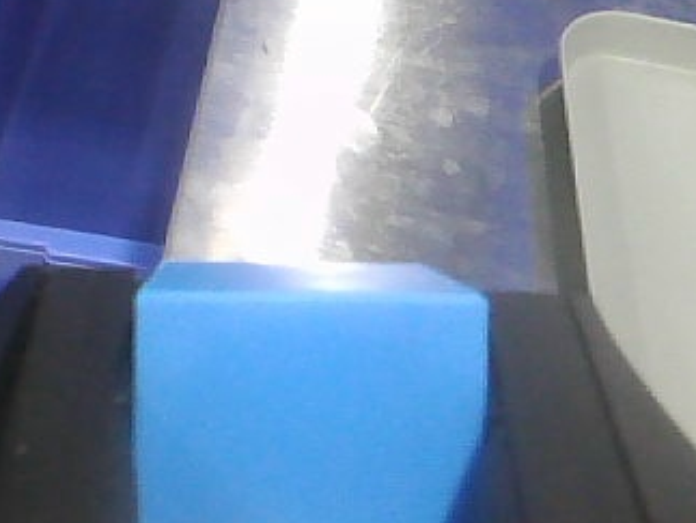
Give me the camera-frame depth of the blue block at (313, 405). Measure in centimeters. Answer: 10
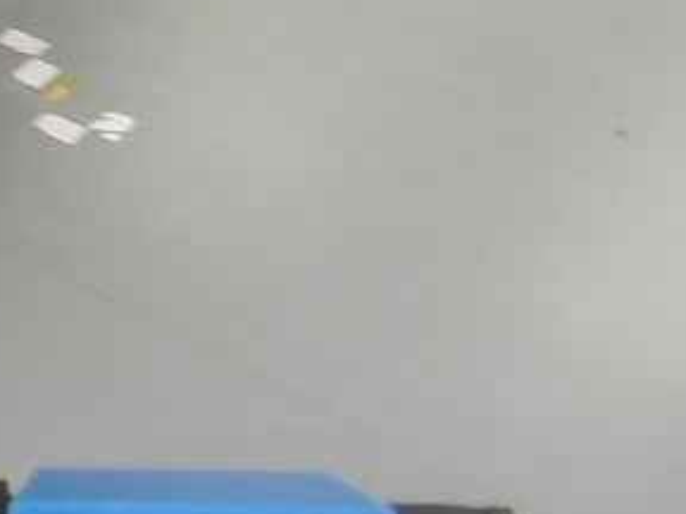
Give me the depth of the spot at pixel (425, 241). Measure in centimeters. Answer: 165
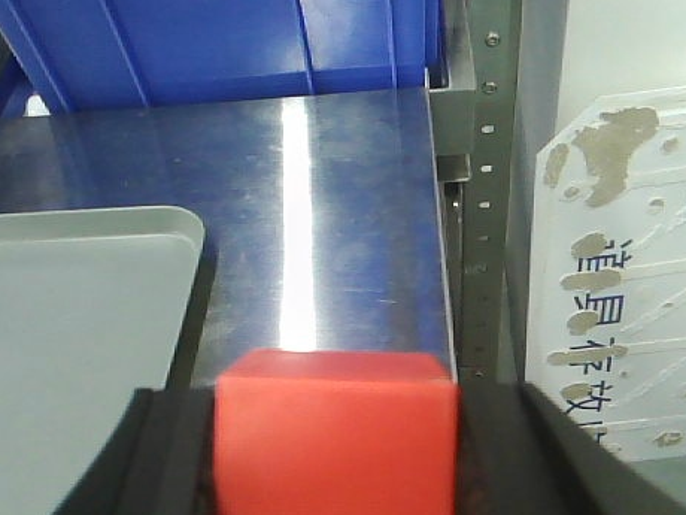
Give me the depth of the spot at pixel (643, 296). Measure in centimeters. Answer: 92
